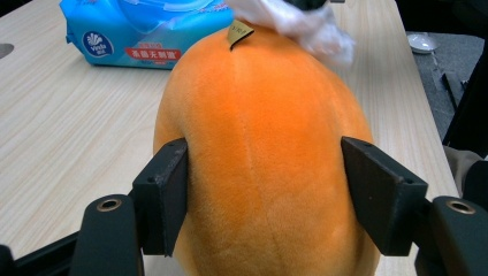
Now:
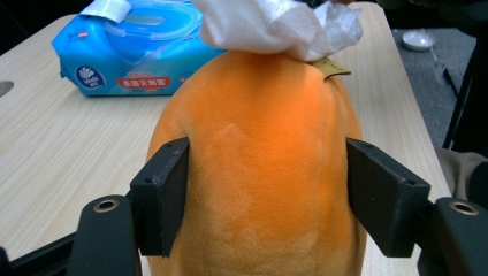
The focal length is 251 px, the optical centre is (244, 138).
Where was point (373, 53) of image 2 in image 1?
[384, 45]
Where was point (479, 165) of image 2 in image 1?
[475, 163]
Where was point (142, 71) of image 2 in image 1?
[152, 42]
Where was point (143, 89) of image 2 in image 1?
[152, 61]
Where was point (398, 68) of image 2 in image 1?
[409, 61]
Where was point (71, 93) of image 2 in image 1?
[76, 60]
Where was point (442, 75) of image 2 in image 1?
[440, 80]
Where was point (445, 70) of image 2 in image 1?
[444, 75]
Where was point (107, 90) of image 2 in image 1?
[114, 59]
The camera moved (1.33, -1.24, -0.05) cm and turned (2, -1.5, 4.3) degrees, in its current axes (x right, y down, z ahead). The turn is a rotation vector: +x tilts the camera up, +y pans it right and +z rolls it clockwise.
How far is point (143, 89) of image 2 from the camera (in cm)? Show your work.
Match in image 1: (152, 61)
Lens distortion: small
Without the rotation = (152, 61) rotated by (-2, 1.5, -4.3) degrees = (155, 78)
Shift in x = 155 - 143 = 12 px
Pixels from centre = 155 - 244 = -89 px
Depth = (focal length * move right - pixels from centre * move ahead) / shift = (251 * 1.33 - (-89) * (-0.05)) / 12 = (333.83 - 4.45) / 12 = 329.38 / 12 = 27.4 cm
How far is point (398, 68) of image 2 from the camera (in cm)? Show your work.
Match in image 1: (409, 61)
Lens distortion: small
Without the rotation = (409, 61) rotated by (-2, 1.5, -4.3) degrees = (411, 57)
Shift in x = 411 - 398 = 13 px
Pixels from centre = 411 - 244 = 167 px
Depth = (focal length * move right - pixels from centre * move ahead) / shift = (251 * 1.33 - 167 * (-0.05)) / 13 = (333.83 - (-8.35)) / 13 = 342.18 / 13 = 26.3 cm
